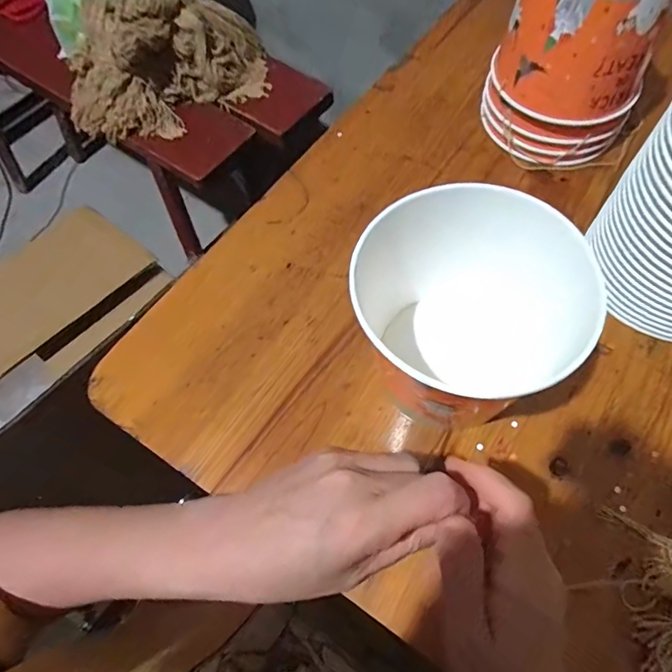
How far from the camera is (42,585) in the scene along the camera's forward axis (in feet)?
0.818

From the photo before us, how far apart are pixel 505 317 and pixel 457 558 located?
207mm

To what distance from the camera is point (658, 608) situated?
0.940 ft

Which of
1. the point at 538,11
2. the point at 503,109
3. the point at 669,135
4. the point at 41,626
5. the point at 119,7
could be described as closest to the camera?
the point at 41,626

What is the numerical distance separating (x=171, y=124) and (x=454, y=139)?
0.571 meters

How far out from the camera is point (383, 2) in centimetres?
92.3

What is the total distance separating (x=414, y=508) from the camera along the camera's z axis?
19.5 cm

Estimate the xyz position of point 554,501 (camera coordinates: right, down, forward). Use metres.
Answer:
(0.178, 0.135, 0.336)

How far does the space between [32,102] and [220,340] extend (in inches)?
51.51

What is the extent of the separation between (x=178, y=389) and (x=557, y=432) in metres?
0.340

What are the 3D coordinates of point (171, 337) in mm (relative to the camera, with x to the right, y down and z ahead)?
(-154, 4, 439)

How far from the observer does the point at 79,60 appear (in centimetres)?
84.6

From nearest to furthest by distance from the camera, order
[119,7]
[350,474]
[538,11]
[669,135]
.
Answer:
[350,474] < [669,135] < [538,11] < [119,7]

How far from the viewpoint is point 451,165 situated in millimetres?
517

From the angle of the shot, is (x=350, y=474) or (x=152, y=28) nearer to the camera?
(x=350, y=474)

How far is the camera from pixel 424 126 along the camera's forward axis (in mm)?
541

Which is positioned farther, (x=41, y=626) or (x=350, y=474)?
(x=41, y=626)

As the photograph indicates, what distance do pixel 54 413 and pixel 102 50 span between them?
0.650m

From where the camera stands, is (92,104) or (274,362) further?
(92,104)

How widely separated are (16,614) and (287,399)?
22.3 centimetres

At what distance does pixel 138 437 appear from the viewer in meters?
0.399

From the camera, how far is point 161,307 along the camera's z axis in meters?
0.457

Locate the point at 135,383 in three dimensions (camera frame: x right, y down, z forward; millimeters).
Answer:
(-181, 46, 423)
